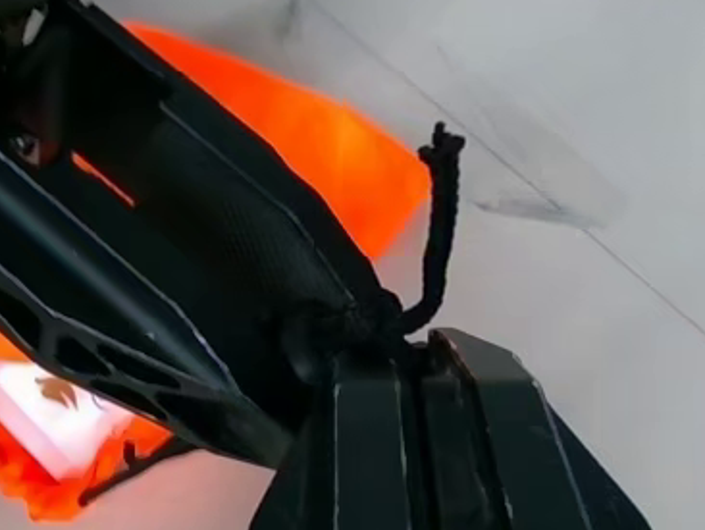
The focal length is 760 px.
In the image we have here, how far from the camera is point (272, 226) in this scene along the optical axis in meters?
0.105

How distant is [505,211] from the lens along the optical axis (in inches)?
12.37

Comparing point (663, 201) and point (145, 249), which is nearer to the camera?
point (145, 249)

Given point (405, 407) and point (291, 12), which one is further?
point (291, 12)

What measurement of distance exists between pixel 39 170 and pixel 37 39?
0.031 metres

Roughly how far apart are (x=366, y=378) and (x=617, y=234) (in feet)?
0.875

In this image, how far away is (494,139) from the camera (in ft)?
1.087

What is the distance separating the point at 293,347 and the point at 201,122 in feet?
0.123

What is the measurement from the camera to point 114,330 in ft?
0.287

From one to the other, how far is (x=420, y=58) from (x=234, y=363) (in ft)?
0.926

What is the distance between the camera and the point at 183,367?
0.086 m

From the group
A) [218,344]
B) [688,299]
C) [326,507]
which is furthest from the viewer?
[688,299]

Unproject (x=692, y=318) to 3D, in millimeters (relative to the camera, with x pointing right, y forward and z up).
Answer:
(136, 306, -22)

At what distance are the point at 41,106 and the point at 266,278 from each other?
44mm

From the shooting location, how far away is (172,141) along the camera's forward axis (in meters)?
0.110

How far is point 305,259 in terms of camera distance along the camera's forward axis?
0.104 m

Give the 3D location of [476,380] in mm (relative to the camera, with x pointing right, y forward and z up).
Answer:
(12, 75, -11)

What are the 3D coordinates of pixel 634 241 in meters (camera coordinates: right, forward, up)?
(0.117, 0.319, 0.009)

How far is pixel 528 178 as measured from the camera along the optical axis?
1.065 feet

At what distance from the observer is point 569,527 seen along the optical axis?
6.2cm

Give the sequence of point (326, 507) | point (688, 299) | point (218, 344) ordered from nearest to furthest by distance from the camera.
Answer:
1. point (326, 507)
2. point (218, 344)
3. point (688, 299)

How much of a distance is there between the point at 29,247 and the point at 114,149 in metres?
0.028

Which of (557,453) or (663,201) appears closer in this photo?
(557,453)
